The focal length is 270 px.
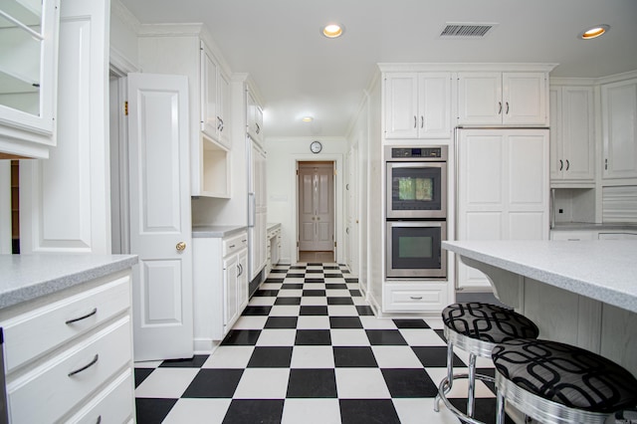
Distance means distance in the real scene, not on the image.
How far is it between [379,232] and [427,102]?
1348 millimetres

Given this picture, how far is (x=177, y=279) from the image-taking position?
6.22 feet

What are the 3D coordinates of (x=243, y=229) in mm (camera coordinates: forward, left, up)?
(2688, 751, -174)

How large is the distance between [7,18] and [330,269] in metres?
4.55

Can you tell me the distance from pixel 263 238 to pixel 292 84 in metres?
1.91

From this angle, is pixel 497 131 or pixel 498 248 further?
pixel 497 131

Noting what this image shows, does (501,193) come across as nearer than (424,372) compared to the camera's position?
No

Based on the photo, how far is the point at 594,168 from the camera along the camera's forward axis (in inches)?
115

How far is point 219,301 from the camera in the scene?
6.66 ft

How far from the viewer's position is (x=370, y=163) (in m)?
3.12

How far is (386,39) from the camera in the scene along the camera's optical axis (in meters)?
2.22

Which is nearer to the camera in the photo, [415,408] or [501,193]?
[415,408]

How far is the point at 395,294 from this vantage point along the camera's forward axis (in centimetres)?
260

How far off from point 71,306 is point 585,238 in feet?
12.5

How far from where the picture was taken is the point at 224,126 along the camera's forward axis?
2.58 m

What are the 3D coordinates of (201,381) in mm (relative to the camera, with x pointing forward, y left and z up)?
(1676, 729, -1058)

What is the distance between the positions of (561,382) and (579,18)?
2638mm

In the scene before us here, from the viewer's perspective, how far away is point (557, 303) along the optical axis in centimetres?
116

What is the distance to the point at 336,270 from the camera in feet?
15.9

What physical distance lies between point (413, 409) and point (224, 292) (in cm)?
146

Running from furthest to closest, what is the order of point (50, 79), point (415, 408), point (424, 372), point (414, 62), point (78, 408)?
point (414, 62) > point (424, 372) > point (415, 408) > point (50, 79) > point (78, 408)

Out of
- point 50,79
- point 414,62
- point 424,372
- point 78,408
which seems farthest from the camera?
point 414,62

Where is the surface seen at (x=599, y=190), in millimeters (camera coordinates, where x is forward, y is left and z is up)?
(2932, -3066, 233)
